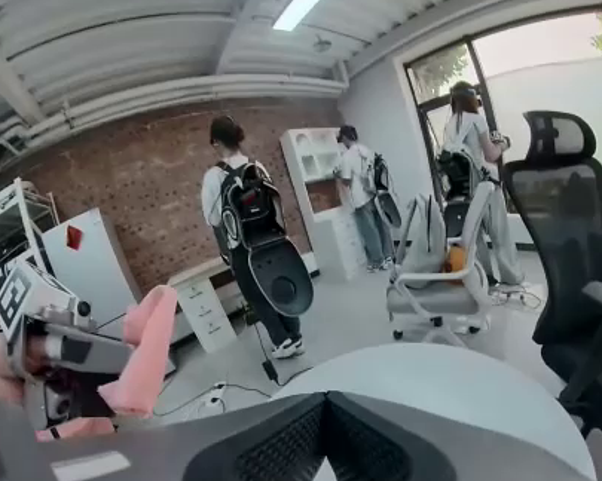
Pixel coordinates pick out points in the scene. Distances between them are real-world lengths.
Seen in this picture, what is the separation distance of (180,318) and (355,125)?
344.6 cm

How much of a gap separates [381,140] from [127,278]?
330.8 centimetres

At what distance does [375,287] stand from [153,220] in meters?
2.502

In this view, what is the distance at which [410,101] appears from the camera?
252.6 centimetres

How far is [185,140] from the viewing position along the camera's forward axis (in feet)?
8.041

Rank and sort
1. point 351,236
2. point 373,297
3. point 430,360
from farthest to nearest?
point 351,236, point 373,297, point 430,360

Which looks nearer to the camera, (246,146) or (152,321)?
(152,321)

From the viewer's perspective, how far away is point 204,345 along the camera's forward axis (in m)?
2.034

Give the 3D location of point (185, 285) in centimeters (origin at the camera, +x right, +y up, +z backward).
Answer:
(-109.9, -39.1, -201.1)

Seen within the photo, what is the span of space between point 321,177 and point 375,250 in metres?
1.214

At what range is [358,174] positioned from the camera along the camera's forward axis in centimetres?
248.9

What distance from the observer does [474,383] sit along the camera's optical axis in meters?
0.239

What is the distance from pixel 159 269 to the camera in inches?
92.56

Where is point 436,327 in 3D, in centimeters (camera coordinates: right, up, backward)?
(77.9, -48.6, -108.1)

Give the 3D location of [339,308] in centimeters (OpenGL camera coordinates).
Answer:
(36.9, -65.2, -207.9)

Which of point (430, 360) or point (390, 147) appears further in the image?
point (390, 147)

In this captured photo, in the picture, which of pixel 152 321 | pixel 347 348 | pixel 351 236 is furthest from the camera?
pixel 351 236

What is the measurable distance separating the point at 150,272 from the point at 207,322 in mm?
904

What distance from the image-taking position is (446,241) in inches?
37.41

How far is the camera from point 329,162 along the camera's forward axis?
3097 millimetres

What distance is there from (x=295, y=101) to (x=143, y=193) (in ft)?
7.404

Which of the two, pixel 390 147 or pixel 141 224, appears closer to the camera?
pixel 141 224

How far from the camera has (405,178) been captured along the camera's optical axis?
2837mm
